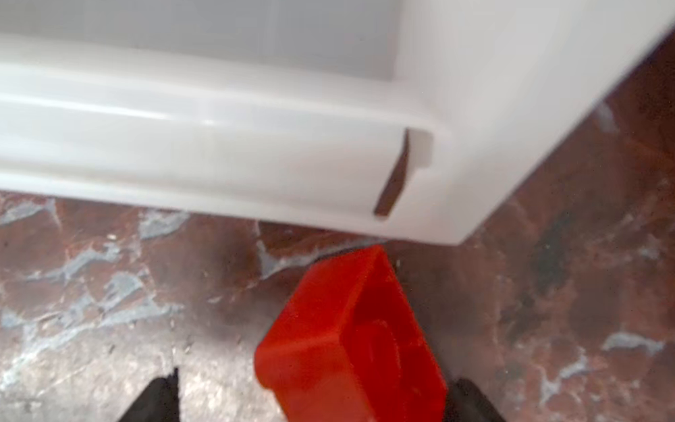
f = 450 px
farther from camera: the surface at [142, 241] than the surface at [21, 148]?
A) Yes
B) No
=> A
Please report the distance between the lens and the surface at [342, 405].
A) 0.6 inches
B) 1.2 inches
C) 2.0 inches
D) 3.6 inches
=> D
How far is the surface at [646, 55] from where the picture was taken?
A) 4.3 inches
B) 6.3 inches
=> A
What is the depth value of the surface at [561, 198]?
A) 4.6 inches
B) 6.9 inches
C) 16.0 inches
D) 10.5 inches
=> A
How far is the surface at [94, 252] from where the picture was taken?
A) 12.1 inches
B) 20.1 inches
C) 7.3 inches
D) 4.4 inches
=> D
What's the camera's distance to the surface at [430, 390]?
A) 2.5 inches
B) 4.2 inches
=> B
